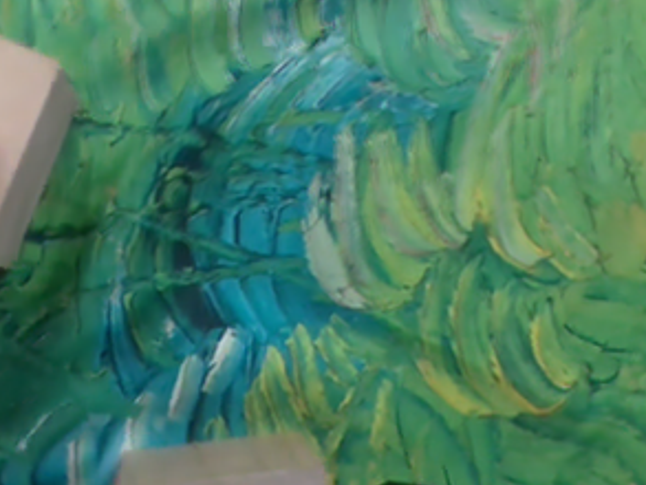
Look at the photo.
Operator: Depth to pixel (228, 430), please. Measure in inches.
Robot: 12.7 inches
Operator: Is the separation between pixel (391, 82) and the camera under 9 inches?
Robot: no
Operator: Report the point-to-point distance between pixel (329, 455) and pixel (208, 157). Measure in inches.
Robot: 4.1 inches
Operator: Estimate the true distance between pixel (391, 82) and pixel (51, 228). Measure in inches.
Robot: 4.8 inches
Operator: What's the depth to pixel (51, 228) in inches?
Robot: 12.5 inches
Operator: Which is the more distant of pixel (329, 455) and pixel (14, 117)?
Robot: pixel (329, 455)
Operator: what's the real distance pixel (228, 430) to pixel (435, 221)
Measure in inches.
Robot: 3.8 inches
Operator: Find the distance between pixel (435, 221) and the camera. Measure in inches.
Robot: 13.2 inches
